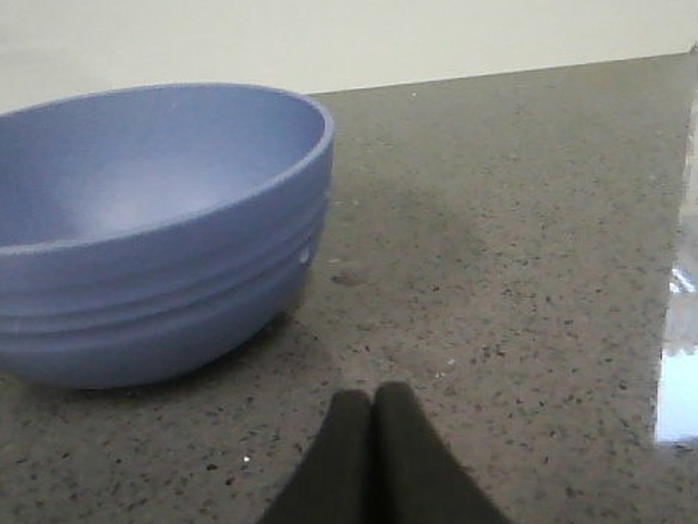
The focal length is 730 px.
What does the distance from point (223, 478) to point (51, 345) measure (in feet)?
0.193

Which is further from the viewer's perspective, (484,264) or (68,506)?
(484,264)

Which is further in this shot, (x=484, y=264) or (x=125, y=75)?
(x=125, y=75)

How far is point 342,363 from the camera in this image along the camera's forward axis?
0.249 m

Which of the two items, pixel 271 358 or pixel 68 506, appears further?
pixel 271 358

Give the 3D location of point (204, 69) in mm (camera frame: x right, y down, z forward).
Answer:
(-110, -146, 559)

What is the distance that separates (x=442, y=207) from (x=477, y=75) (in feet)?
0.732

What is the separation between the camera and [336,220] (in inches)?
13.82

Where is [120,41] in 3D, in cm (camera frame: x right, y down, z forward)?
(-16.8, -16.3, 54.5)

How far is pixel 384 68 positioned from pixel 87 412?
401mm

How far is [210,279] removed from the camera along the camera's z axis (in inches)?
7.87

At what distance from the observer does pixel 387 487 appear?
0.087 metres

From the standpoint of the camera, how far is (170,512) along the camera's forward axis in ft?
0.654

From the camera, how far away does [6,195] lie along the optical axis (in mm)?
298

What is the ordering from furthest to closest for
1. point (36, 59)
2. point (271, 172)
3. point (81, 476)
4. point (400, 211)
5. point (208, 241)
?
point (36, 59), point (400, 211), point (271, 172), point (81, 476), point (208, 241)

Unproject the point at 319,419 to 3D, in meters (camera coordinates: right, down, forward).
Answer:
(-0.009, 0.048, 0.225)

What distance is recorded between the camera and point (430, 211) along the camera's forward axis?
0.349 metres

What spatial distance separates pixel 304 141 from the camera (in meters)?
0.275

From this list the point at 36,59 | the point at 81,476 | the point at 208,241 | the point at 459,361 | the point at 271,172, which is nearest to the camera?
the point at 208,241

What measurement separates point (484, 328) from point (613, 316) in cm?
4.6

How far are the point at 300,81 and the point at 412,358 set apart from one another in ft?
1.217

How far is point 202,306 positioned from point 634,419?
0.128 metres

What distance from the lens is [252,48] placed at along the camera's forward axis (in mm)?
555
